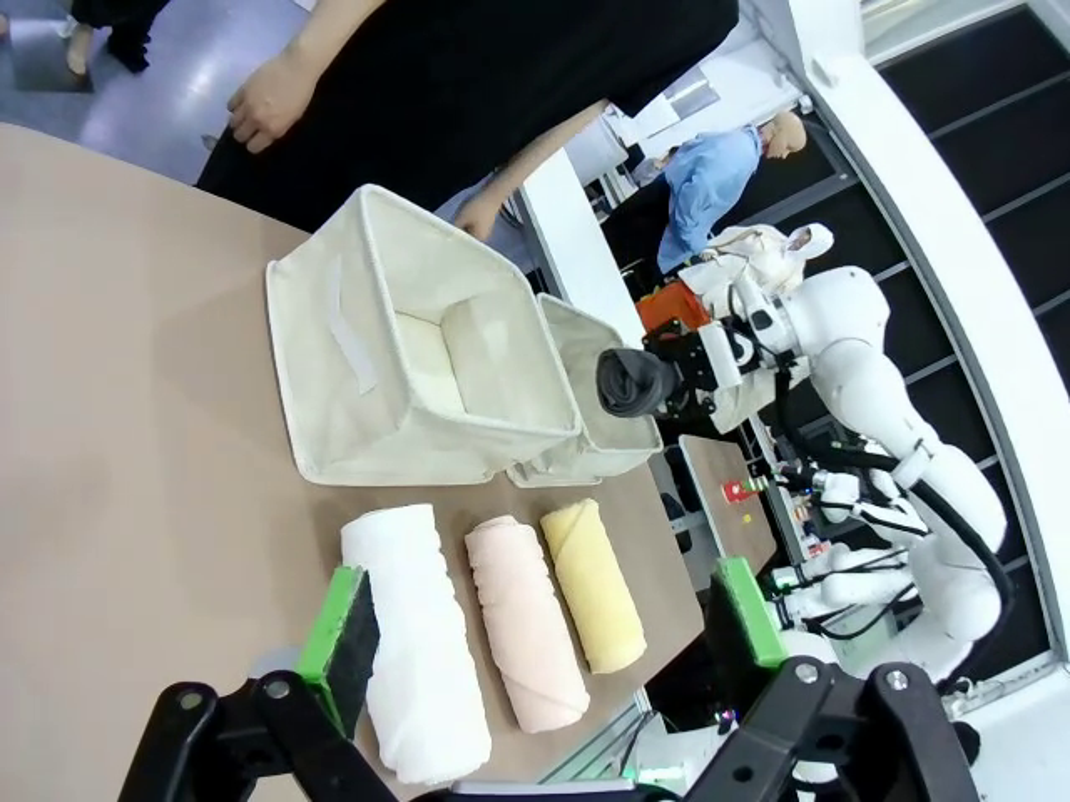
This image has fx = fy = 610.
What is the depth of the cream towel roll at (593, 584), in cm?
74.7
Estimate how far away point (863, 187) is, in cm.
340.4
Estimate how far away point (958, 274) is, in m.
3.00
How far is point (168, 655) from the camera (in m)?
0.30
